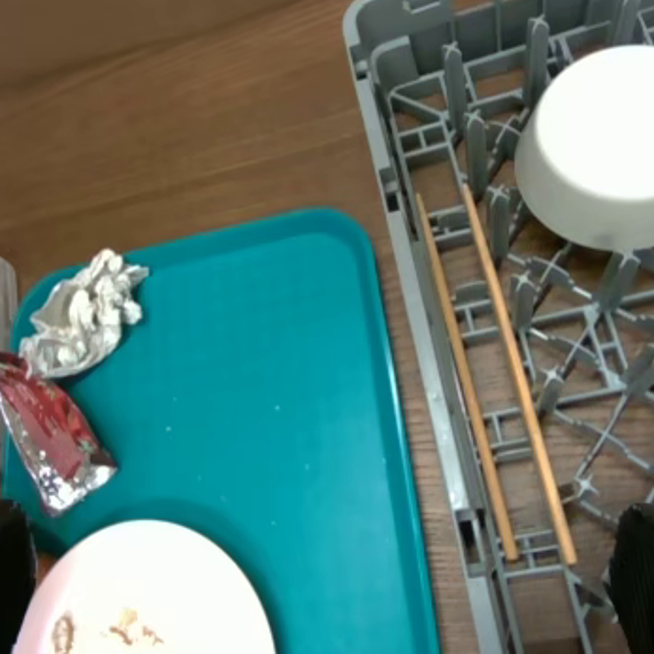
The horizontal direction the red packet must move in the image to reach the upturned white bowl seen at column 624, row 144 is right.
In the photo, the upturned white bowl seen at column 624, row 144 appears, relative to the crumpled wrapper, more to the right.
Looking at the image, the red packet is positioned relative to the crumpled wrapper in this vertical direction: down.
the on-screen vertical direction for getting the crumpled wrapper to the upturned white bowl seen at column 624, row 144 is up
